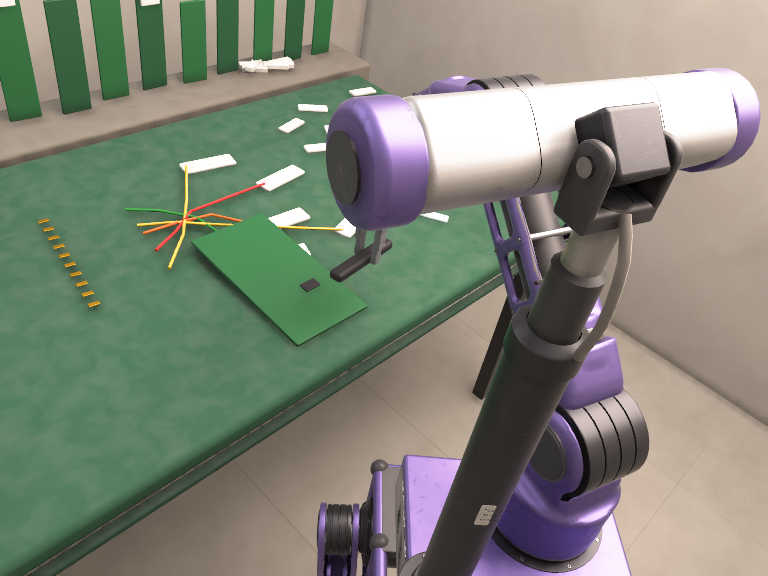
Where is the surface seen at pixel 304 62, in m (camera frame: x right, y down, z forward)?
(-0.257, -0.730, 2.152)

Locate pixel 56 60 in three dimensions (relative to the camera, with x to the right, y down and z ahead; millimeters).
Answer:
(-785, -546, 1595)

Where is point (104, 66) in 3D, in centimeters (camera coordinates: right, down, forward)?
(-72.1, -57.2, 171.6)

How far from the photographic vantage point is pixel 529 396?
0.478 meters

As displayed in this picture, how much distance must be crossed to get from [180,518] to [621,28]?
6.503 feet

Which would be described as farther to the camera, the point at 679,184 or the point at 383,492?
the point at 679,184

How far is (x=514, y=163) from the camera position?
36.2 centimetres

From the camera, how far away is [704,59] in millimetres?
2008

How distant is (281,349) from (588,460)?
660 millimetres

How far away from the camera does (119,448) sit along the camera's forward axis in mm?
995

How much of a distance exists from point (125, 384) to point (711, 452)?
190.9cm

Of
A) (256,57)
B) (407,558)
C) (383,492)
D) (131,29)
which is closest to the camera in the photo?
(407,558)

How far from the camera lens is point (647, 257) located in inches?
94.32

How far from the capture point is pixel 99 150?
5.211 ft

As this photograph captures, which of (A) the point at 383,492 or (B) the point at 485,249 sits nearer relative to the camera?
(A) the point at 383,492

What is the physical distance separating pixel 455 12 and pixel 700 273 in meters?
1.325

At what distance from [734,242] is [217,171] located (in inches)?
64.62

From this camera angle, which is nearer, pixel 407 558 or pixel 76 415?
pixel 407 558

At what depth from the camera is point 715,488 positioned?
6.848 ft

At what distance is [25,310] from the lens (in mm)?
1173

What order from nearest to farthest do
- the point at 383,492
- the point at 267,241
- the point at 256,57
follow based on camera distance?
1. the point at 383,492
2. the point at 267,241
3. the point at 256,57

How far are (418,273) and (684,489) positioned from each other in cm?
126.1

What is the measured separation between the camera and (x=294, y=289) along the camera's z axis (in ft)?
4.261
